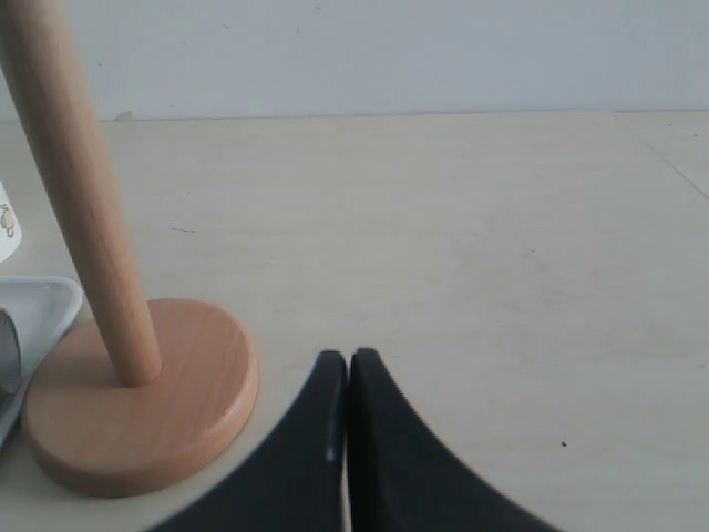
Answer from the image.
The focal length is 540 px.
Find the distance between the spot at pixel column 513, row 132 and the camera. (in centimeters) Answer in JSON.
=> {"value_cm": 63.8}
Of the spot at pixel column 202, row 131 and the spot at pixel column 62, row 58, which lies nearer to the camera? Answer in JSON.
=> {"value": "spot at pixel column 62, row 58"}
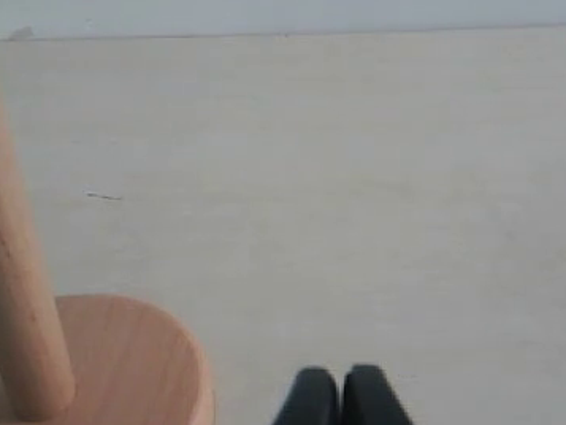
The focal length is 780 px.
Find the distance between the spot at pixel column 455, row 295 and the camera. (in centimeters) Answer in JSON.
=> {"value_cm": 39.3}
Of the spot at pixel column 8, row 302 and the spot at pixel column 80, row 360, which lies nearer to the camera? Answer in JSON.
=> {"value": "spot at pixel column 8, row 302"}
